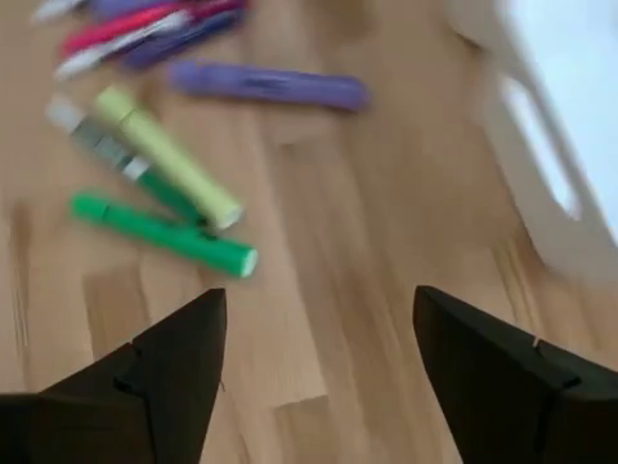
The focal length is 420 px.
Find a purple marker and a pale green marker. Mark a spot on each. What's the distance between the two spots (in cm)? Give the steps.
Purple marker: pixel (198, 77), depth: about 24.8 cm
Pale green marker: pixel (116, 107), depth: about 25.8 cm
Difference across the image: about 5.5 cm
Depth difference = 25.8 - 24.8 = 1.0 cm
Straight-line distance = sqrt(difference across the image^2 + depth difference^2) = sqrt(5.5^2 + 1.0^2) = 5.6 cm
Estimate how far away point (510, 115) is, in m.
0.184
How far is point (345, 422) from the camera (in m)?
0.216
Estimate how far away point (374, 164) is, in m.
0.235
